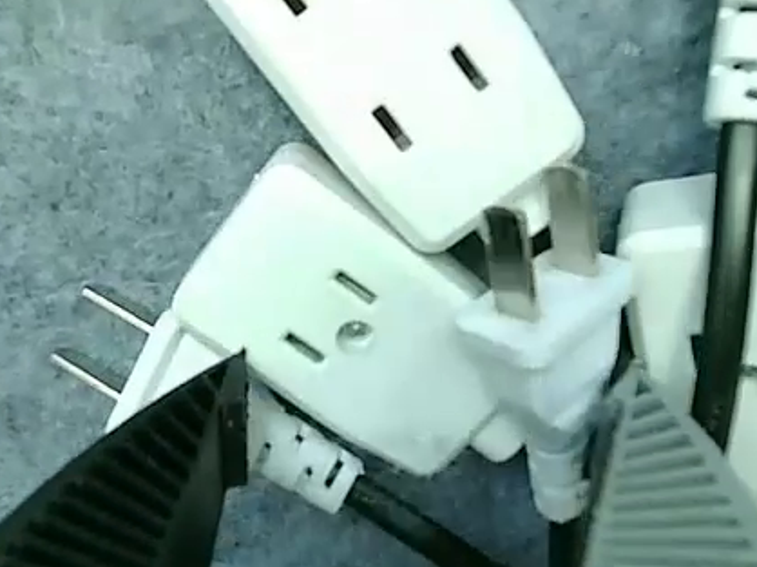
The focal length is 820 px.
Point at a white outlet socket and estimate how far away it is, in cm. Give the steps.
Location: (341, 314)
Opposite edges: (224, 221), (517, 435)
Span in the image = sqrt((517 - 224)^2 + (435 - 221)^2) = 363 px
True span ≈ 5.4 cm
Depth = focal length * true span / span in the image = 820 * 5.4 / 363 = 12.2 cm
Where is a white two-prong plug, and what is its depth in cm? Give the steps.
Location: (542, 332)
Opposite edges: (458, 321), (615, 355)
Span in the image = sqrt((615 - 458)^2 + (355 - 321)^2) = 161 px
True span ≈ 2.2 cm
Depth = focal length * true span / span in the image = 820 * 2.2 / 161 = 11.2 cm
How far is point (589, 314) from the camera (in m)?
0.105
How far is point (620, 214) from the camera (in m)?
0.127
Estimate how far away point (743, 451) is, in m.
0.118
